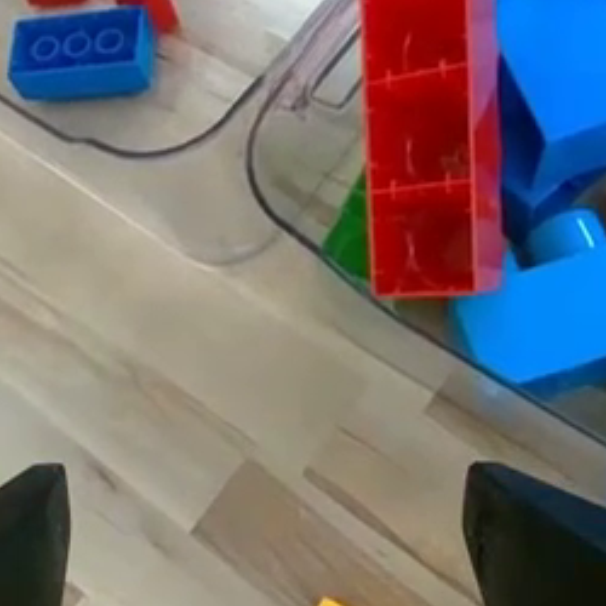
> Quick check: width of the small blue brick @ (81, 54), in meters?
0.039 m.
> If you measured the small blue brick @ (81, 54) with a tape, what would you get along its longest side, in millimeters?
70 mm.
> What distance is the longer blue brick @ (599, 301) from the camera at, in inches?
10.3 in.
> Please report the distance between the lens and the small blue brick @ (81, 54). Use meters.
0.357 m.
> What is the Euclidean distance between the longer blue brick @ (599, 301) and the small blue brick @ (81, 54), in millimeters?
242 mm.
